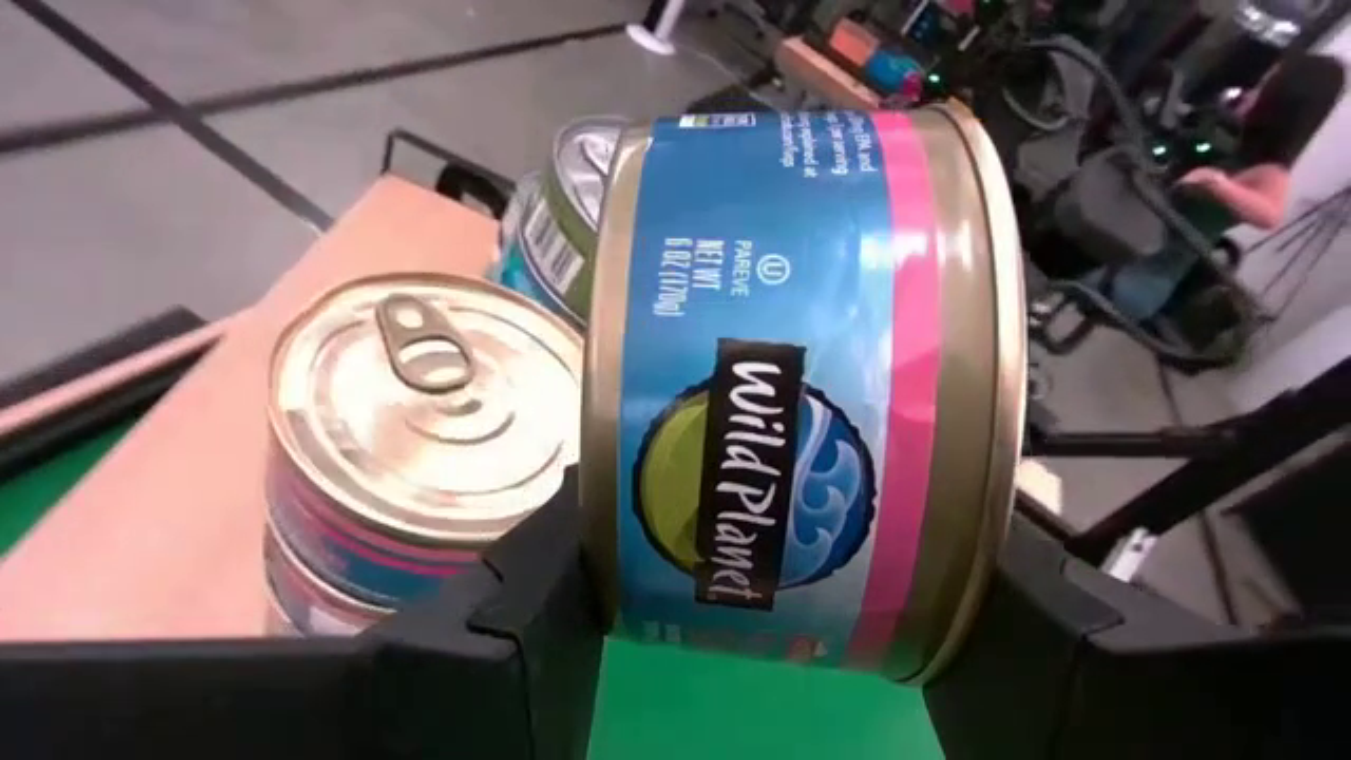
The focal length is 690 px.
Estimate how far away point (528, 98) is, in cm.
272.5
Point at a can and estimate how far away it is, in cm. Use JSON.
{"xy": [805, 389], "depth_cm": 7.9}
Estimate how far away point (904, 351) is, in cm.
7.8
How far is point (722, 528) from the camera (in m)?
0.08
